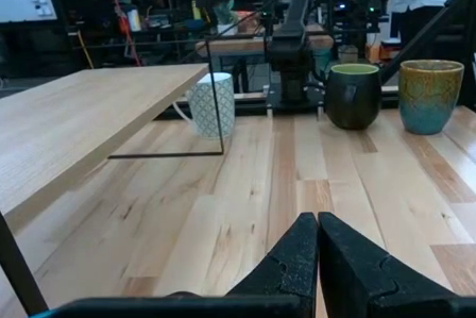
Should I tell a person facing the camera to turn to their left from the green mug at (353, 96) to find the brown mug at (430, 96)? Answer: yes
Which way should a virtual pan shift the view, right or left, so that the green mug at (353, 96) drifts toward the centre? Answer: right
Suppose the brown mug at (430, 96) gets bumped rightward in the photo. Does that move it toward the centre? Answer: no
